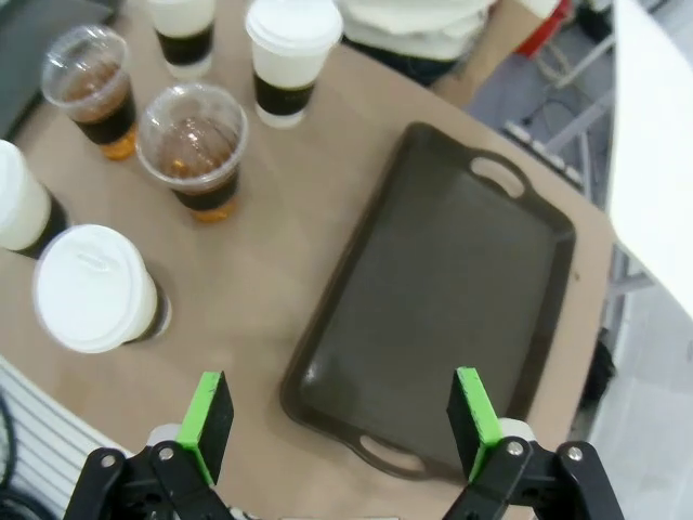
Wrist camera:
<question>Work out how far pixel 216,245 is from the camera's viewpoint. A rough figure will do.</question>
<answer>41 cm</answer>
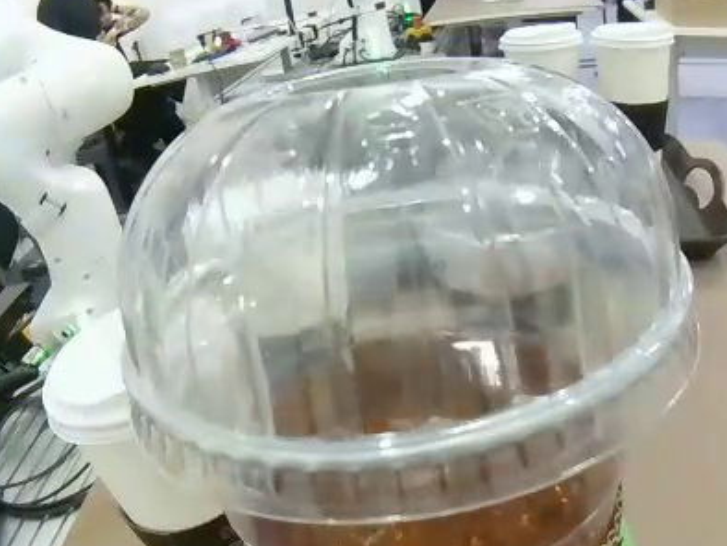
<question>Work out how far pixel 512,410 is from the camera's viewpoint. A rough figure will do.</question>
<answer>8 cm</answer>
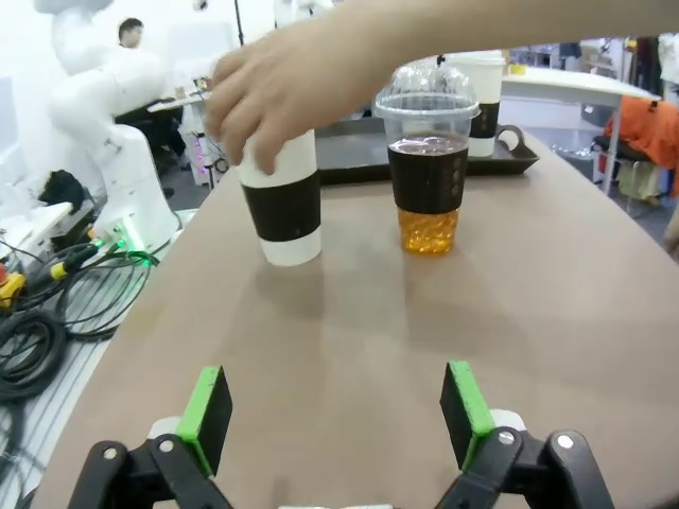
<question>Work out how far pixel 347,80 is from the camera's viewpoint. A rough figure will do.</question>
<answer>20 cm</answer>
